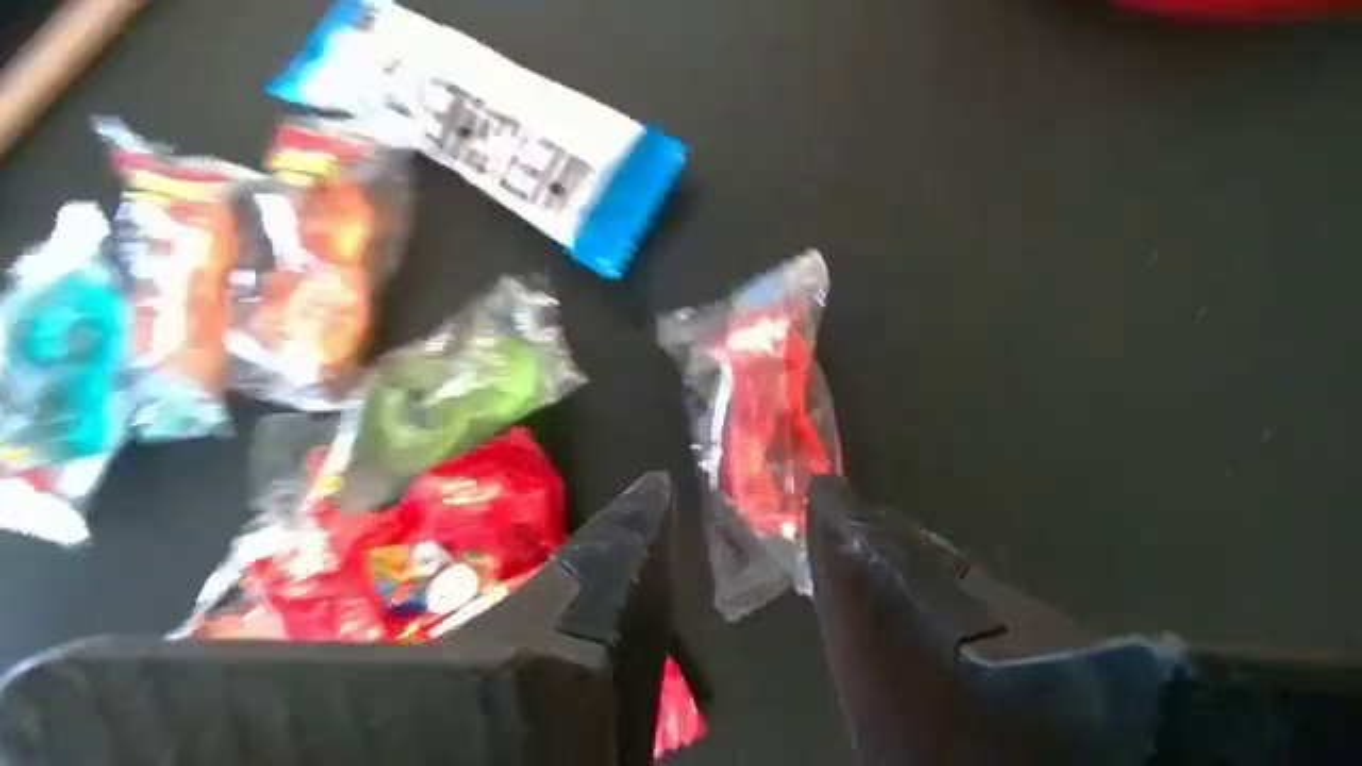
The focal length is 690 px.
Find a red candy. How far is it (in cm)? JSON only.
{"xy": [745, 562], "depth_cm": 15.1}
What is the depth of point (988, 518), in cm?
14.8
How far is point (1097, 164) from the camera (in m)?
0.15
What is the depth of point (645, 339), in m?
0.16
